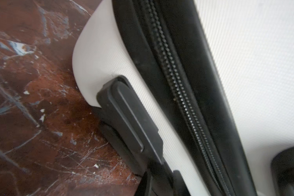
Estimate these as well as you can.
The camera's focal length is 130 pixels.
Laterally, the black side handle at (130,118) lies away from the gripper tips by 0.02 meters to the left.
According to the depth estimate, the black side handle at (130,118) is 0.08 meters from the camera.
